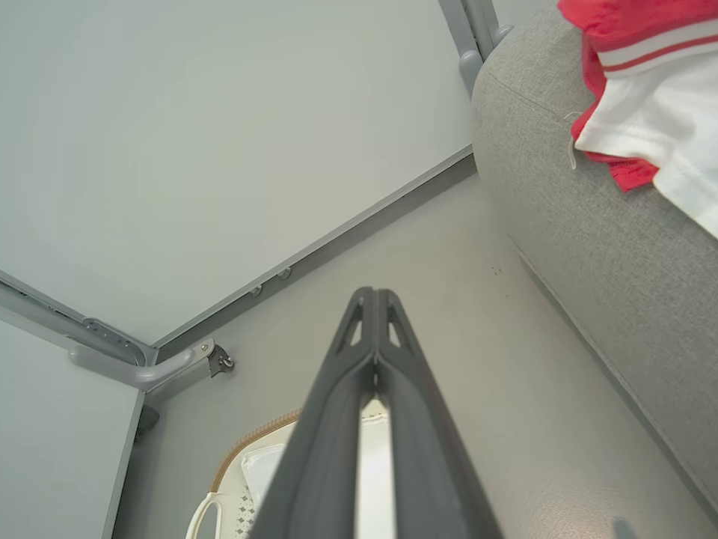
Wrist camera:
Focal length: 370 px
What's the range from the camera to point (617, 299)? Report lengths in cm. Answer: Maybe 24 cm.
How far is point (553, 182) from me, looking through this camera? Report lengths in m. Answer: 0.28 m, roughly.
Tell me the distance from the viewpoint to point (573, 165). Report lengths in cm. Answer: It's roughly 25 cm from the lens.
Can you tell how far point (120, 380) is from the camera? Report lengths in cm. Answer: 78 cm.
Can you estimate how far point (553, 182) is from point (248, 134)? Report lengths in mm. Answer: I'd say 514 mm.
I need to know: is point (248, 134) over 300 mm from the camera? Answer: Yes.
